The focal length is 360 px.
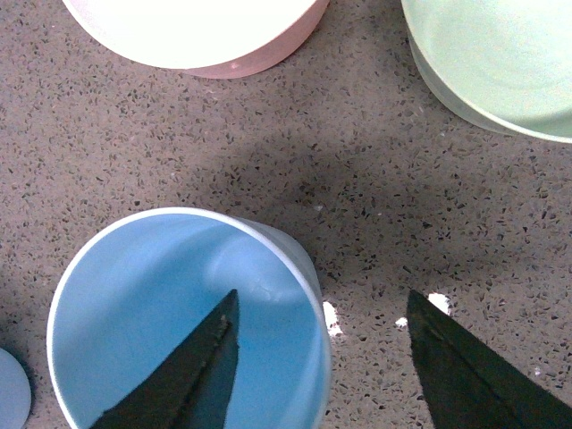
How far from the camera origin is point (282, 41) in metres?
0.128

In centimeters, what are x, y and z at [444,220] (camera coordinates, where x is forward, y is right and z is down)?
(15.3, 6.8, 0.1)

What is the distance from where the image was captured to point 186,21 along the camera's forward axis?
0.167 metres

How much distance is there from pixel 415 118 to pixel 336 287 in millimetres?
82

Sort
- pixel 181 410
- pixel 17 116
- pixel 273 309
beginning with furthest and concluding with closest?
pixel 17 116 > pixel 273 309 > pixel 181 410

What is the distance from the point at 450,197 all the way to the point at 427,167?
16 mm

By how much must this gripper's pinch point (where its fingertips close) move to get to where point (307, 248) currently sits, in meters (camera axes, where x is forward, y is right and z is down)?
(0.063, 0.002, -0.009)

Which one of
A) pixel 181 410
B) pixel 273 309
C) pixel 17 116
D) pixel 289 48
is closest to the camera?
pixel 181 410

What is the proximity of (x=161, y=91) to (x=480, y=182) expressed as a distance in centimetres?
15.3

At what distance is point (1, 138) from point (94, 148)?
0.186 feet

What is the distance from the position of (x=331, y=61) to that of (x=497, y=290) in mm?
123

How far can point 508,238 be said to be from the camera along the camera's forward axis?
149 mm

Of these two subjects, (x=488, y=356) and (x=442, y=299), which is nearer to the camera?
(x=488, y=356)

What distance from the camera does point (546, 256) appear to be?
147mm

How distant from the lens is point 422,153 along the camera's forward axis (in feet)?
0.505

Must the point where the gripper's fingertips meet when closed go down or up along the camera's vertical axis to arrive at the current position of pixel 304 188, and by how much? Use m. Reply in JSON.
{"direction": "up", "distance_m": 0.037}

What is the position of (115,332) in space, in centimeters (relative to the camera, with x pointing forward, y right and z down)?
(11.0, -5.3, 3.5)

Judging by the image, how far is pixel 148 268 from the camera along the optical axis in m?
0.124

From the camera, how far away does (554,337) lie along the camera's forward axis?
0.148 metres

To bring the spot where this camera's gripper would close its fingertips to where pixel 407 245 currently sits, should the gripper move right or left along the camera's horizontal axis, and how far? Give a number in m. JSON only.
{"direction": "right", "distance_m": 0.045}

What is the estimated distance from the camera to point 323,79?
16.0 centimetres

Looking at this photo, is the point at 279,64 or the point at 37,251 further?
the point at 37,251

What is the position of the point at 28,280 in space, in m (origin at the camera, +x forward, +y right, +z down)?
(0.190, -0.139, 0.033)

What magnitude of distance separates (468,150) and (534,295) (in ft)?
0.220

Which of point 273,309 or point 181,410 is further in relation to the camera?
point 273,309

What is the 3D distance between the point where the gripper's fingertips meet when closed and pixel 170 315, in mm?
67

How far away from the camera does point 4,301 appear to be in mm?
193
